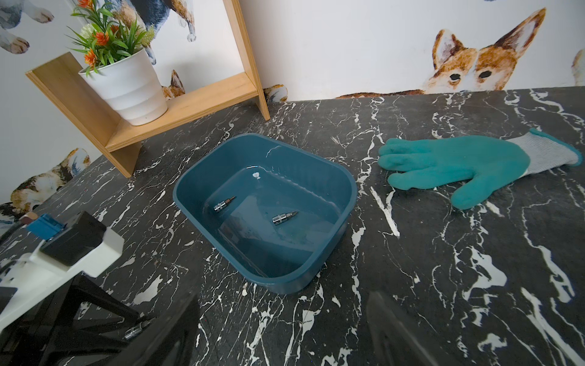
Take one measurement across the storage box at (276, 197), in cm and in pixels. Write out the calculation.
Real span ≈ 16.6 cm
Edges: (221, 253), (318, 156)
Apparent span = √((318 - 221)² + (253 - 156)²) = 137 px
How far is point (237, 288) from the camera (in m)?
0.25
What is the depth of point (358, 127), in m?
0.41
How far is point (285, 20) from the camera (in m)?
0.47
